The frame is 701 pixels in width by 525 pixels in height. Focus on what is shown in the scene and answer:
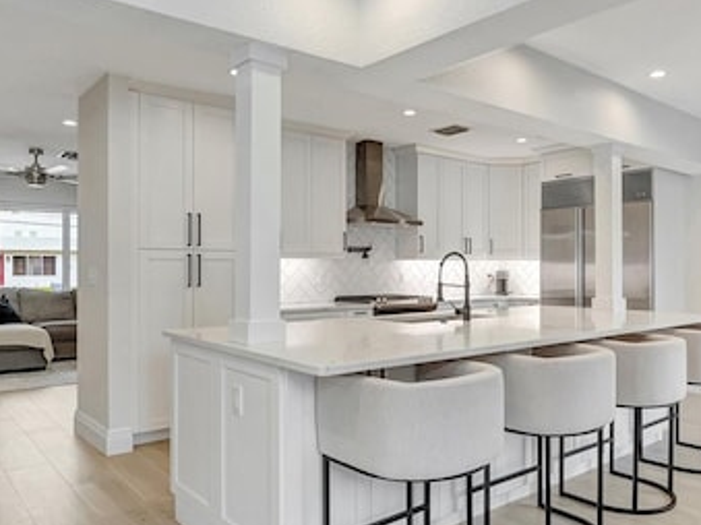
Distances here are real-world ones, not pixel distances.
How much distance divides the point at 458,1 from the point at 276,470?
1946 millimetres

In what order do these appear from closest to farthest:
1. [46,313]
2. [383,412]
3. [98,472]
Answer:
[383,412]
[98,472]
[46,313]

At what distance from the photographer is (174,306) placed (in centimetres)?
449

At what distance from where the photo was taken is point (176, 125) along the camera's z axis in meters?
4.50

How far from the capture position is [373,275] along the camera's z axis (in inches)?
263

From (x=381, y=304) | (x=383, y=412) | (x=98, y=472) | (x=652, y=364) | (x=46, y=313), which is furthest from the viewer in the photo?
(x=46, y=313)

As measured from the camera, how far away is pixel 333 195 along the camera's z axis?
574 cm

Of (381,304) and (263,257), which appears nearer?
(263,257)

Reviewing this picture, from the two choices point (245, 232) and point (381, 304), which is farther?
point (381, 304)

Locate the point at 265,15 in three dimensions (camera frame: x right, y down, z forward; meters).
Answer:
(-0.35, -1.04, 2.61)

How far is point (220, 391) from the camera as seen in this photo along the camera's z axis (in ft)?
8.75

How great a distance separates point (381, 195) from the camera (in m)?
6.44

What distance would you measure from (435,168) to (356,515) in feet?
15.4

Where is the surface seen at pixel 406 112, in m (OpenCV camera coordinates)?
(0.47, -1.22, 5.01)

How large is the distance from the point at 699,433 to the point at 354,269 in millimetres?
3505

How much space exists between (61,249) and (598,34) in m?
8.55

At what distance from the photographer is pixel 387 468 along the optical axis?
2090 mm

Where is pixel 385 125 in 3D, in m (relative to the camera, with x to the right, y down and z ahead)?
(0.33, -1.24, 5.53)

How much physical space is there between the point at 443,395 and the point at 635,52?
2.80m

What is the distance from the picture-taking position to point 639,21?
3.25m

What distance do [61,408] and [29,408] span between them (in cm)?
27

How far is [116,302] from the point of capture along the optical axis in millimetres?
4197

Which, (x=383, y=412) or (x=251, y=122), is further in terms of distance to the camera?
(x=251, y=122)
